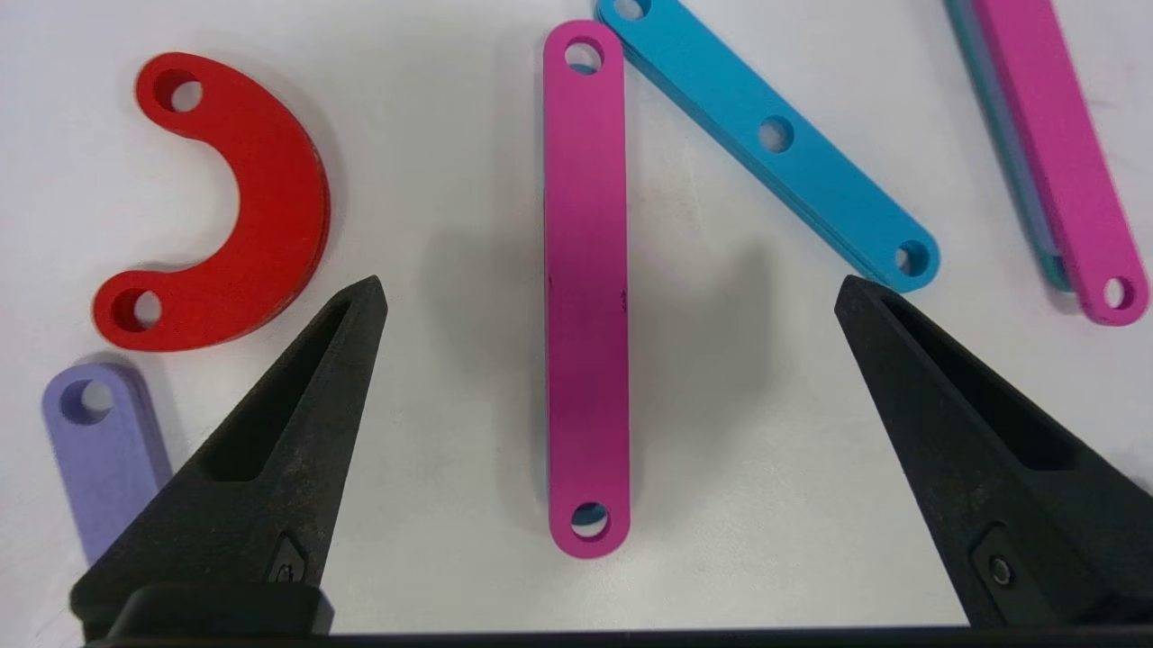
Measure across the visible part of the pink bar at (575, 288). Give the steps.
Real size ≈ 2.0 cm
Edges: (546, 289), (626, 288)
Size in pixels = √((626 - 546)² + (289 - 288)²) = 80 px
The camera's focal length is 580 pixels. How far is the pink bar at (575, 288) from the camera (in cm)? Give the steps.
Distance = focal length × real size / size in pixels = 580 × 2.0 / 80 = 14.5 cm
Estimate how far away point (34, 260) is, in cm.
13.3
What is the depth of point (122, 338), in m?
0.13
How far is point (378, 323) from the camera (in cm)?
11.9
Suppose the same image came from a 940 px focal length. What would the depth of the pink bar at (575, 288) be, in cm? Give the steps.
Distance = focal length × real size / size in pixels = 940 × 2.0 / 80 = 23.5 cm
